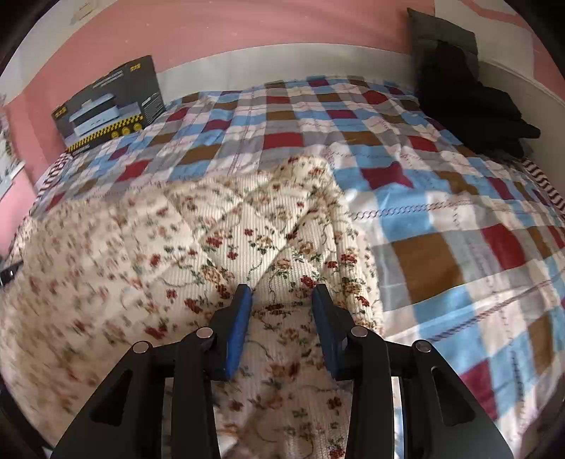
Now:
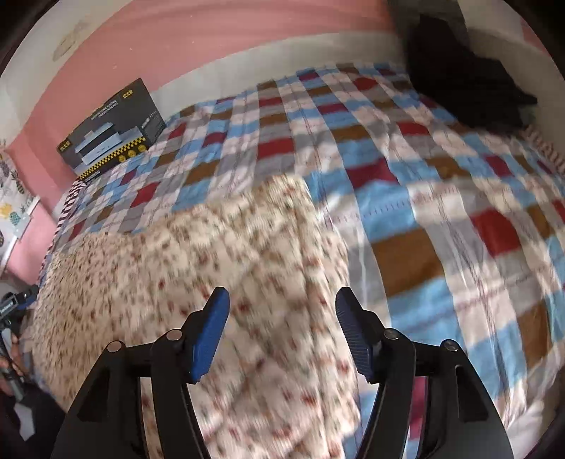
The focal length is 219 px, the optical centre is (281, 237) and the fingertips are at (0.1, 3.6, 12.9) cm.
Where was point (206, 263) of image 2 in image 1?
[217, 240]
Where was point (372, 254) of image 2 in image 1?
[393, 253]
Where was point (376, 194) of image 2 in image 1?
[394, 195]
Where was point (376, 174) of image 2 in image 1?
[392, 177]
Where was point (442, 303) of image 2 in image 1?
[464, 310]
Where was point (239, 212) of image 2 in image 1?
[257, 187]
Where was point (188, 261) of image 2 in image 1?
[192, 235]
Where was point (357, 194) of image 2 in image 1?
[375, 192]
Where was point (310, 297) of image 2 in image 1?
[346, 293]
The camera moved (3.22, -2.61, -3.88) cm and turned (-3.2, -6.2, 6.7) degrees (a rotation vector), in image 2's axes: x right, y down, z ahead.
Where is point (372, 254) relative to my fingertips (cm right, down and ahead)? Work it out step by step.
In image 1: (393, 253)
Lens distortion: too large to triangulate
Depth by eye ≈ 21.8 cm
Right of the camera ≈ 9.7 cm
Down from the camera ≈ 1.8 cm
Offset = (right, down, depth) - fingertips = (9.7, 1.8, 21.8) - (0.1, 3.6, 12.9) = (9.6, -1.8, 8.9) cm
Would the fingertips close on that exact spot? no
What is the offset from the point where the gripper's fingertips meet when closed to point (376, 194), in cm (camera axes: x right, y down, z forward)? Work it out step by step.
In image 1: (394, 195)
Lens distortion: too large to triangulate
Depth by eye ≈ 25.0 cm
Right of the camera ≈ 11.9 cm
Down from the camera ≈ -5.4 cm
Offset = (right, down, depth) - fingertips = (11.9, -5.4, 25.0) - (0.1, 3.6, 12.9) = (11.8, -9.0, 12.1) cm
Would the fingertips close on that exact spot? no
